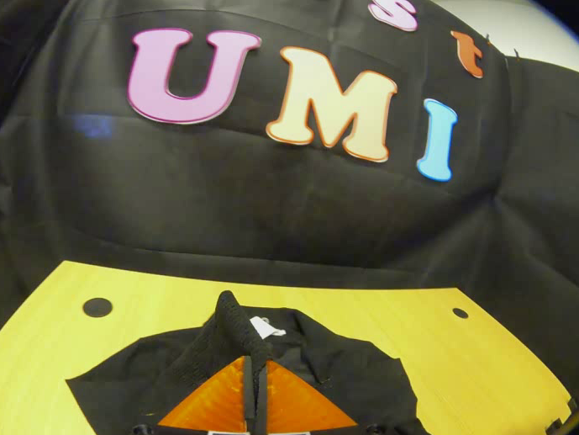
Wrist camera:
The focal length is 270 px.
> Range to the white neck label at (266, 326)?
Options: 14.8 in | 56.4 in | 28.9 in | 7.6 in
14.8 in
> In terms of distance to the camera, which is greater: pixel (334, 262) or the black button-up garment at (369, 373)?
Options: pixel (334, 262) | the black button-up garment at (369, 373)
pixel (334, 262)
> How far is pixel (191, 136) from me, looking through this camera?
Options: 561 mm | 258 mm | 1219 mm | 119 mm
561 mm
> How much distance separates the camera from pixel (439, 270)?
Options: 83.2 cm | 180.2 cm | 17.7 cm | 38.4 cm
83.2 cm
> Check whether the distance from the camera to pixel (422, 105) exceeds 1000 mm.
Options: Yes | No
No
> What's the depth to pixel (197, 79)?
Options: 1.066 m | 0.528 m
0.528 m
